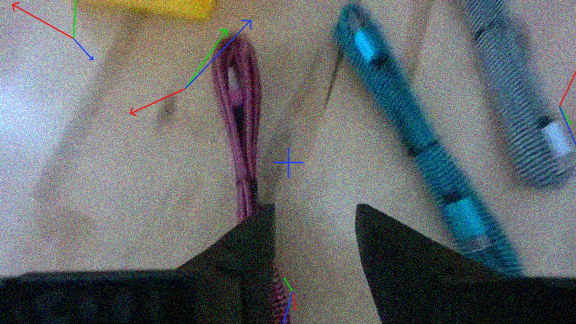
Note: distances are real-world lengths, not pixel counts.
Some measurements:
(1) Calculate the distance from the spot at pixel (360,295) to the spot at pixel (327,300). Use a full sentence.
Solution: The spot at pixel (360,295) and the spot at pixel (327,300) are 1.6 cm apart.
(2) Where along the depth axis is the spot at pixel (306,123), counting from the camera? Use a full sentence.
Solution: The spot at pixel (306,123) lies at roughly 15.0 cm from the camera.
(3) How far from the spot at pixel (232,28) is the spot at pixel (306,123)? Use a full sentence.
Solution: The spot at pixel (306,123) and the spot at pixel (232,28) sit about 6.7 cm from each other.
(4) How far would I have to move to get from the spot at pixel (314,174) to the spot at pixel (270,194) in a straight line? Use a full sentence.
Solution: Going straight from the spot at pixel (314,174) to the spot at pixel (270,194) covers 2.4 cm.
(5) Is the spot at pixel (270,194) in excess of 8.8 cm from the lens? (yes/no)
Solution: Yes
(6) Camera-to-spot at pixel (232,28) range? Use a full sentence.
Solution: The spot at pixel (232,28) appears at a camera distance of 15.8 cm.
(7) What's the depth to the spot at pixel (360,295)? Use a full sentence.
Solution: The distance between the lens and the spot at pixel (360,295) is 13.9 cm.
